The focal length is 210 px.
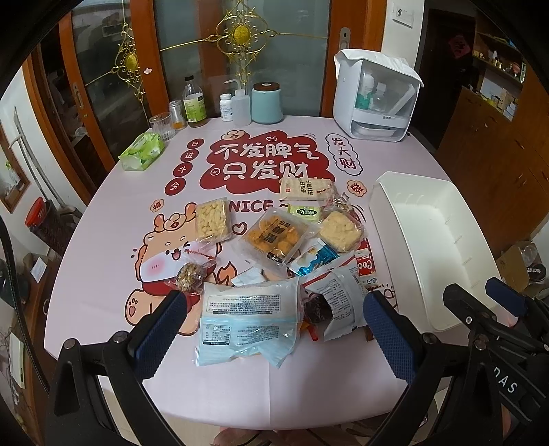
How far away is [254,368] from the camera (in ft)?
0.827

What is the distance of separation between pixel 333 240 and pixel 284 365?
21.5 cm

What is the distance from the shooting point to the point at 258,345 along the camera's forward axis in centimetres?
23.4

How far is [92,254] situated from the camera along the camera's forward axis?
35.1 cm

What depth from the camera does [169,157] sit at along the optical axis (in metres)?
0.548

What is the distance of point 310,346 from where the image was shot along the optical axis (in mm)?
271

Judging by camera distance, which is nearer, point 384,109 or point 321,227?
point 321,227

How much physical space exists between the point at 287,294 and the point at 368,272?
15.3cm

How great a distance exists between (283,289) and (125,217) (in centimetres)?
40.4

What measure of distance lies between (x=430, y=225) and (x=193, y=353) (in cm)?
54.6

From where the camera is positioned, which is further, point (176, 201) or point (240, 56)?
point (240, 56)

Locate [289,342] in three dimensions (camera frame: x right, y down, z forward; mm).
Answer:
(20, 135, 234)

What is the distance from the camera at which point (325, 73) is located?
58.2 centimetres

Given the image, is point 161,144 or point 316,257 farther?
point 161,144

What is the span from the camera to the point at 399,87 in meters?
0.453

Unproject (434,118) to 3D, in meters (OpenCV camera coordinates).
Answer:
(2.235, -1.587, 1.950)

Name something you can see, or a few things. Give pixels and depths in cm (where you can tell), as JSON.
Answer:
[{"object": "glass", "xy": [161, 125]}, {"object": "orange cake pack", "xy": [274, 236], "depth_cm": 33.2}, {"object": "green tissue pack", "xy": [142, 151], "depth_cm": 51.6}, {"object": "grey-white packet", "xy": [343, 302], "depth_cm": 25.3}, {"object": "pale blue packet", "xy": [247, 319], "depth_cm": 25.7}, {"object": "teal canister", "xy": [267, 102], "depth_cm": 58.5}]

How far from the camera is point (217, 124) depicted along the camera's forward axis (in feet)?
2.186
